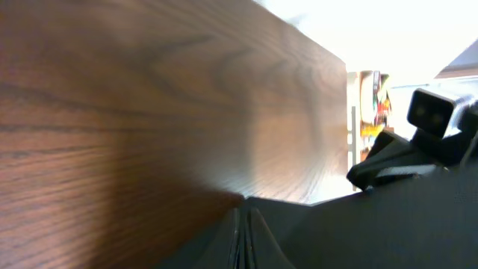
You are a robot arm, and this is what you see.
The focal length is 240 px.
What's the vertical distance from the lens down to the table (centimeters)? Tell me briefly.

It's 16.8 centimeters up.

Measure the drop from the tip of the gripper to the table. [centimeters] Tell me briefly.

I'd estimate 11.6 centimeters.

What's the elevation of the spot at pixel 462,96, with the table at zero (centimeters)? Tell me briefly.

It's 21.8 centimeters up.

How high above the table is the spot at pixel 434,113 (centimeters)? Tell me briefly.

Its height is 19.9 centimeters.

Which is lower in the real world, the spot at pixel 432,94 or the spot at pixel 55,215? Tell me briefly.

It's the spot at pixel 55,215.

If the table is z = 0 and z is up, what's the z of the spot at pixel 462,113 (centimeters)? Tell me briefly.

It's 21.8 centimeters up.

